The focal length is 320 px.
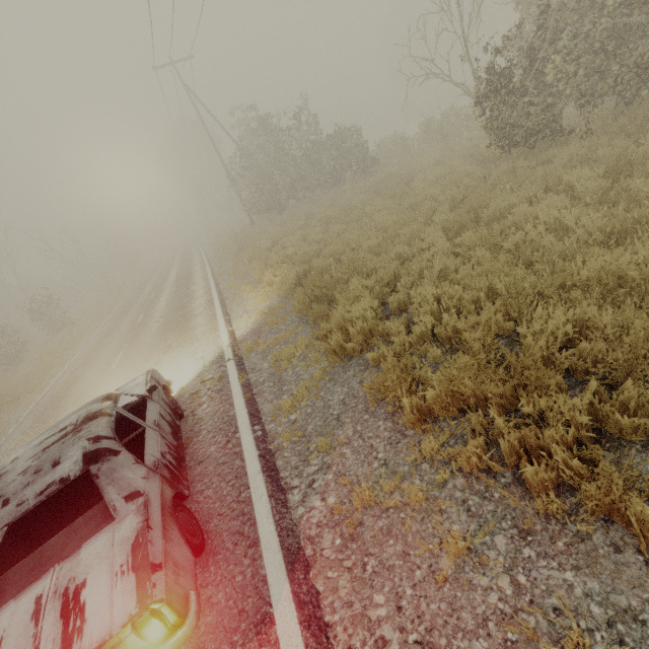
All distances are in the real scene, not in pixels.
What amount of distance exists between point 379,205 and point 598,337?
9.64 meters

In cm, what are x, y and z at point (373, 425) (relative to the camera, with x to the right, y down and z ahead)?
(58, 119, 382)

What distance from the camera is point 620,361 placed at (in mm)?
2793

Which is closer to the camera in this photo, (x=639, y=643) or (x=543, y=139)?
(x=639, y=643)

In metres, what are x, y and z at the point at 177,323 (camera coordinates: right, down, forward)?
(-4.97, -0.02, 11.02)

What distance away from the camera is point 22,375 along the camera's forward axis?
53.7 ft

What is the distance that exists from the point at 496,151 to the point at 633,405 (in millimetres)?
8861

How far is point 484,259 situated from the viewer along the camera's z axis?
5418 millimetres

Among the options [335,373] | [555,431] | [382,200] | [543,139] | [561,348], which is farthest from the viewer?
[382,200]

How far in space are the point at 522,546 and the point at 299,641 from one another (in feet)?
5.63

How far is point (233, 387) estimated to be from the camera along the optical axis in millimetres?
5766

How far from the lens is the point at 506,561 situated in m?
2.27

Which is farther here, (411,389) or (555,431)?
(411,389)

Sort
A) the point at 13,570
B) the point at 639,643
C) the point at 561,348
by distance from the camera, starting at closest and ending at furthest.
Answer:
the point at 639,643 → the point at 13,570 → the point at 561,348

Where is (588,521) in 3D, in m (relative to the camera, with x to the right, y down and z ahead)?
(1.83, 1.36, 2.24)

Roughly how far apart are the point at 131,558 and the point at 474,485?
2.70 meters

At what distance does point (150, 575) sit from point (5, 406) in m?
16.9

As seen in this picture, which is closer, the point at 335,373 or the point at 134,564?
the point at 134,564

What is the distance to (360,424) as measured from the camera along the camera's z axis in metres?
3.92

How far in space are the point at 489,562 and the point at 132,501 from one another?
9.18 feet

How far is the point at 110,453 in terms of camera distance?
2.90 meters
